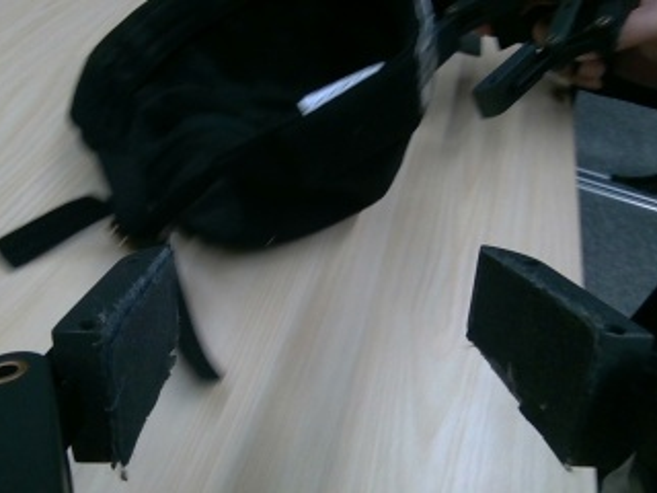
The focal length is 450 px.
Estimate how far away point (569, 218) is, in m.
0.268
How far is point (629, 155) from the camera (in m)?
1.325
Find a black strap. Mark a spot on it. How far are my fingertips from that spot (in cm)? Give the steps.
Where the fingertips would meet: pixel (325, 272), depth ≈ 11.2 cm
Black strap: pixel (40, 237), depth ≈ 23.0 cm
Ahead = object depth - fingertip depth = 23.0 - 11.2 = 11.8 cm
Right of the fingertips ≈ -13.7 cm
Down from the fingertips ≈ -1.1 cm
Total distance = √(ahead² + right² + down²) = √(11.8² + (-13.7)² + (-1.1)²) = 18.1 cm
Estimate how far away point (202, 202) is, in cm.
21.2
